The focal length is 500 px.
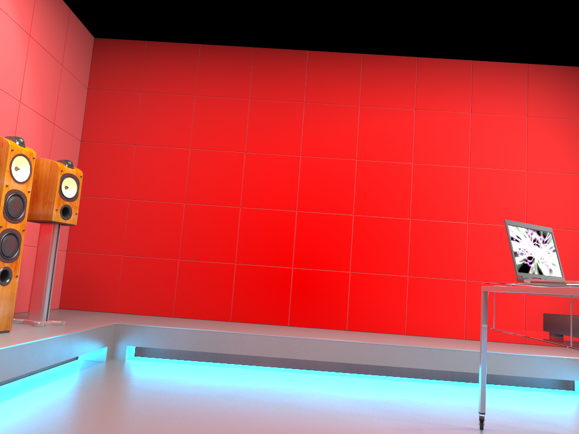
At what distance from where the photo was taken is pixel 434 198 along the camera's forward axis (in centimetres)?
441

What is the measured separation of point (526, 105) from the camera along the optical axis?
4.51 m

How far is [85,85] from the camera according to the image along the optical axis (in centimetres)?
455

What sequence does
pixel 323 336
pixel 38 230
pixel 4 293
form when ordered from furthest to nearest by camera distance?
pixel 38 230, pixel 323 336, pixel 4 293

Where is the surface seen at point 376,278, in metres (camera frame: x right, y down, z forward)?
(0.75, 0.53, 4.33)

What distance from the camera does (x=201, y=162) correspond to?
450 centimetres

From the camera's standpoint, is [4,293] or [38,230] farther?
[38,230]

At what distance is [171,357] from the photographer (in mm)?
3696

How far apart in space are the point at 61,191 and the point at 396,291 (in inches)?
108

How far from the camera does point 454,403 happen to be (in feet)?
9.49

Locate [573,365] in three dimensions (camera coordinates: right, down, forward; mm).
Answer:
(1948, 1022, 3438)

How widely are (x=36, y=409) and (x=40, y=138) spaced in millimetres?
2373

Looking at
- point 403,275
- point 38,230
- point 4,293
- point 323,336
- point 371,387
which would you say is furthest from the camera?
point 403,275

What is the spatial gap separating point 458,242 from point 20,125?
11.8 ft

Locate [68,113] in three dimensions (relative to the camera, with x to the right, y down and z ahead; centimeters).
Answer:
(-189, -89, 428)

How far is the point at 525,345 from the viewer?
4.12m

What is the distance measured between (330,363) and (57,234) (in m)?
2.07

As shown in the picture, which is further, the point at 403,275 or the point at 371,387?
the point at 403,275

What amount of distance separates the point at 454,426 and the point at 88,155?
3711 mm

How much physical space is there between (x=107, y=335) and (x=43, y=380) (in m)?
0.70

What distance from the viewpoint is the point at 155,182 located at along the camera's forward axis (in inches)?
177

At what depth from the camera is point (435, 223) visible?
14.4 ft

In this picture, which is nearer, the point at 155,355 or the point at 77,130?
the point at 155,355
